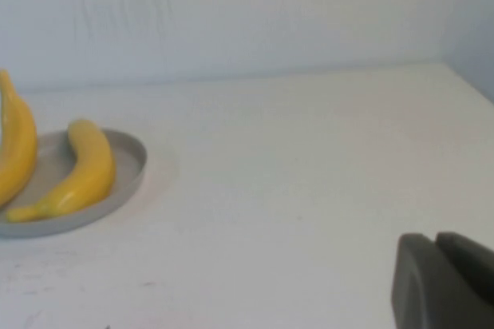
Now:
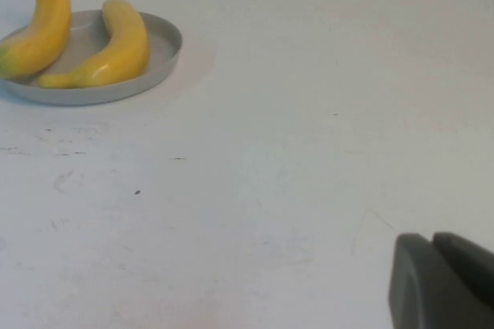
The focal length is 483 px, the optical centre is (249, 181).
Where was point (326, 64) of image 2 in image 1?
[287, 164]
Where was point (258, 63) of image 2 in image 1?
[223, 169]
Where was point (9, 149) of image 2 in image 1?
out of view
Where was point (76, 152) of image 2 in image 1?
[44, 288]
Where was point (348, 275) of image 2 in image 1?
out of view
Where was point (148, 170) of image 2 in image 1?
[118, 300]
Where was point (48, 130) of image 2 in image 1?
[16, 266]
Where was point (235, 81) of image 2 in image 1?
[201, 191]
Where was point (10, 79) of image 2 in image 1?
out of view
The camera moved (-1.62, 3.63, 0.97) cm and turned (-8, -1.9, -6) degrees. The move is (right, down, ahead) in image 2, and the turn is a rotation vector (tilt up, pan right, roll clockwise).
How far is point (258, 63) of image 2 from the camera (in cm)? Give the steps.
Match in image 1: (223, 169)
Lens distortion: small
Corrected for the turn = (223, 169) rotated by (8, 1.9, 6) degrees = (244, 99)
Disparity in y = 99 - 63 = 36 px
Pixels from centre = 99 - 181 = -82 px
Depth = (focal length * move down - pixels from centre * move ahead) / disparity = (483 * 3.63 - (-82) * 0.97) / 36 = (1753.29 - (-79.54)) / 36 = 1832.83 / 36 = 50.9 cm
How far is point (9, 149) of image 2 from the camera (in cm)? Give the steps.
Match in image 1: out of view, so can't triangulate
Estimated depth: about 39.1 cm
